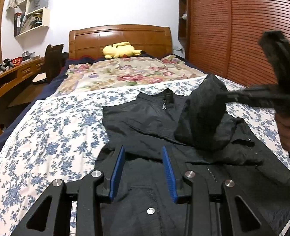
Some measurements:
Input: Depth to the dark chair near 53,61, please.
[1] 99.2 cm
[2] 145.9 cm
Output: [1] 99.2 cm
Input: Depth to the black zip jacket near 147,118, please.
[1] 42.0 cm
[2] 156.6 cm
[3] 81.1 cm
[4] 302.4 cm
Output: [1] 42.0 cm
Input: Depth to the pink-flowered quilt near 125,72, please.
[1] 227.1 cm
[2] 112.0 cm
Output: [2] 112.0 cm
